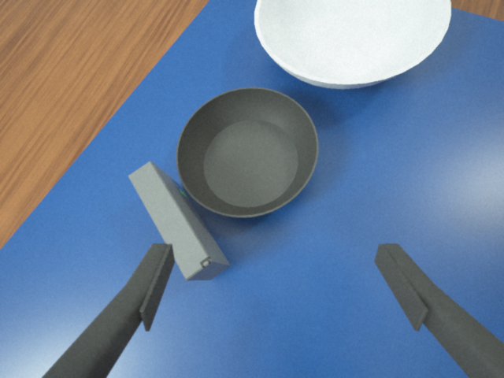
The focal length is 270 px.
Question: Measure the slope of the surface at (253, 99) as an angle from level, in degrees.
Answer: Around 67°.

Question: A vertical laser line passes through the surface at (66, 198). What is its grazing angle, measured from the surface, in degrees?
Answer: Around 90°.

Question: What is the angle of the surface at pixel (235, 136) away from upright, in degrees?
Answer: Around 90°.

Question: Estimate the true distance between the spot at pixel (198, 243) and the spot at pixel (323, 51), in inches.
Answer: Around 8 inches.

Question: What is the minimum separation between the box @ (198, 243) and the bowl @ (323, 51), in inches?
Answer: Around 4 inches.

